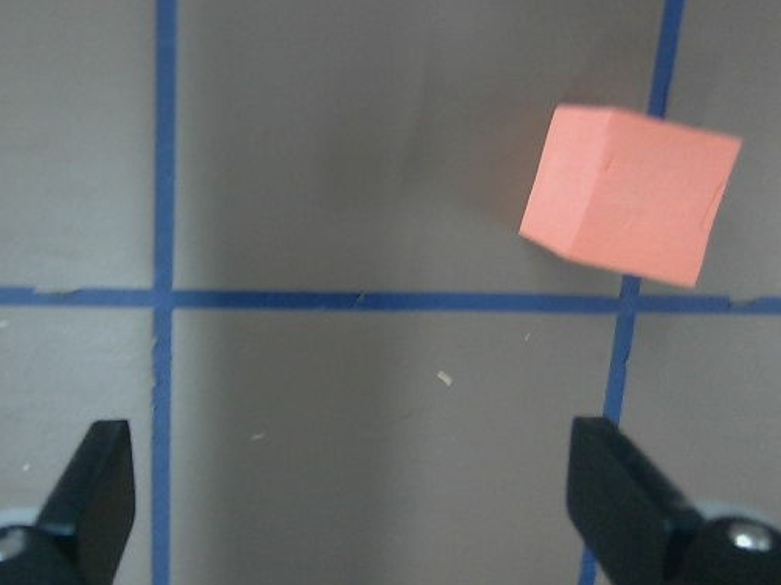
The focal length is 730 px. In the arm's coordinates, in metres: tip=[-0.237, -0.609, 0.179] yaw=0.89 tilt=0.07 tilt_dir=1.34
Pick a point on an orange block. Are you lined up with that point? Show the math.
Orange block: pixel (631, 185)
Going straight down, the gripper lands at: (301, 262)
Gap right in the image ≈ 0.136 m
Gap up in the image ≈ 0.040 m
Image right, in the arm's axes = (cos(yaw), sin(yaw)) = (cos(0.89), sin(0.89)) = (0.629, 0.777)
Image up, in the arm's axes = (-sin(yaw), cos(yaw)) = (-0.777, 0.629)
Move = gap right · image right + gap up · image up = 0.136 · (0.629, 0.777) + 0.040 · (-0.777, 0.629) = (0.054, 0.131) m
New position = tip + move = (-0.237, -0.609) + (0.054, 0.131) = (-0.183, -0.478) m
Distance to move = √(0.054² + 0.131²) = 0.142 m
Lined up (within 0.02 m)? 0.142 ≥ 0.02, so no
